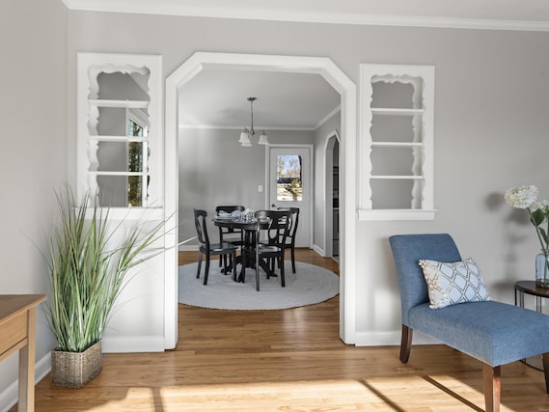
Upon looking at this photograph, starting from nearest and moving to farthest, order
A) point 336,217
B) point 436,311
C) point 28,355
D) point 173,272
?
1. point 28,355
2. point 436,311
3. point 173,272
4. point 336,217

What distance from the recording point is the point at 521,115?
9.52 ft

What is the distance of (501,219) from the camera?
2.88 metres

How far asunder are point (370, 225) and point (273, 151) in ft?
15.4

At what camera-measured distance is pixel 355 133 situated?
2755 millimetres

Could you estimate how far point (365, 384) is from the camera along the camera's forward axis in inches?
86.4

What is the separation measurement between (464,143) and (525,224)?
2.65ft

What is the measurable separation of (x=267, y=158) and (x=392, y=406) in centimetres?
567

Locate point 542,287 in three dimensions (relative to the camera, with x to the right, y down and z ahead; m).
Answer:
(1.80, 0.54, 2.48)

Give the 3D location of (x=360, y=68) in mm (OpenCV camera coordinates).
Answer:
(648, -1036, 2742)

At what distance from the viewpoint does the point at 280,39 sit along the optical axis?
2692 millimetres

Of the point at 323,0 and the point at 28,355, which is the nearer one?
the point at 28,355

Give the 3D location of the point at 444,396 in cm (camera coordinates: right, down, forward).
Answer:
(97, 108, 208)

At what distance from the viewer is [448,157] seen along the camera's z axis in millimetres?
2837

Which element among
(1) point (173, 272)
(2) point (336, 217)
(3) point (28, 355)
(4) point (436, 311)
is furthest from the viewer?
(2) point (336, 217)

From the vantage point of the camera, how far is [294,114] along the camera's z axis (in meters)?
6.09

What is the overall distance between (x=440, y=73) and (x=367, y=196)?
1.11 meters

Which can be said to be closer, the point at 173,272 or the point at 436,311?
the point at 436,311

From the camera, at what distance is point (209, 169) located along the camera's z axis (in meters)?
7.12

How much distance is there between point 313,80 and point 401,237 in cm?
254

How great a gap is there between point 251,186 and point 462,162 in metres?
4.75

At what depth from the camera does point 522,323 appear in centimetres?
195

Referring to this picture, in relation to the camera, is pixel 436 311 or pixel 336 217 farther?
pixel 336 217
